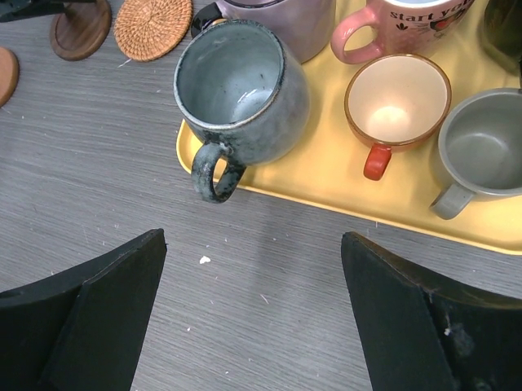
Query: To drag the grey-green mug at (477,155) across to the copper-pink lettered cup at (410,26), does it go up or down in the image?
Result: Up.
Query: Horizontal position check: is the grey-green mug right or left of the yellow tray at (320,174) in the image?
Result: Right.
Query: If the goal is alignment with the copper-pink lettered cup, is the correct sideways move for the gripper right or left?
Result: Right.
